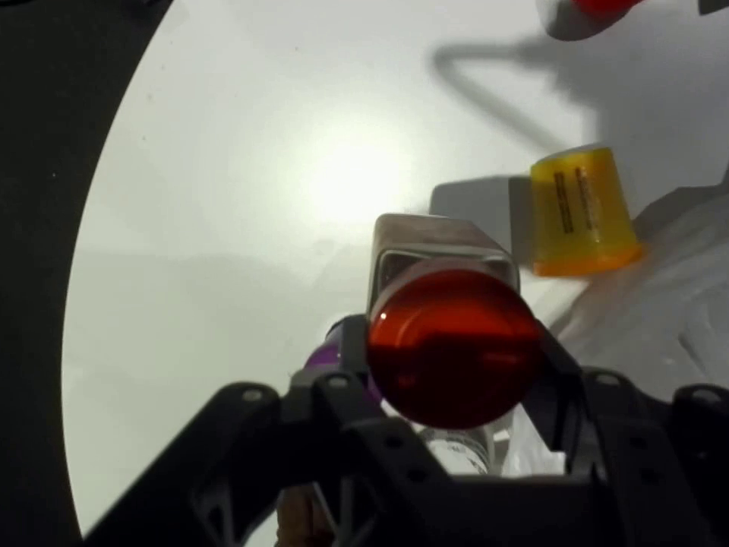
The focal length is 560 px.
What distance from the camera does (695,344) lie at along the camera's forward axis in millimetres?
304

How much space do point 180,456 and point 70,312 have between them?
0.332 m

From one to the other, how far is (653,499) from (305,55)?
0.282 m

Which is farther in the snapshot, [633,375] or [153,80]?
[153,80]

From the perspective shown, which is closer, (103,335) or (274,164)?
(274,164)

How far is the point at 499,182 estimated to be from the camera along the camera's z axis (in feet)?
1.004

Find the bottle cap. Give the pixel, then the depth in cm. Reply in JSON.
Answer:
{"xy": [451, 349], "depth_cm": 14.6}

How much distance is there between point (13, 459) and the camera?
1.216m

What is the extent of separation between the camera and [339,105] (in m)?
0.311

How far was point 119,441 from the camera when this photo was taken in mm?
402

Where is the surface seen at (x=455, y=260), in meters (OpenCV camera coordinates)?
(0.026, -0.004, 0.162)

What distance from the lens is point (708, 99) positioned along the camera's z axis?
27.9 cm

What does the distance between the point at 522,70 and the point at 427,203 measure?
0.083 m

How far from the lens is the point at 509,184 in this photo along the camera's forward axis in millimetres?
306

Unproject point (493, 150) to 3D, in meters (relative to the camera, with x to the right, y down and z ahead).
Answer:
(0.069, -0.066, 0.302)

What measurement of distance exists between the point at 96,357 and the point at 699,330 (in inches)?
14.83

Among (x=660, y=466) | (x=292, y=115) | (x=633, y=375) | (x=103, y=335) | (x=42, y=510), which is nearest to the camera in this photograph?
(x=660, y=466)

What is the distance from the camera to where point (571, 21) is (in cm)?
28.1
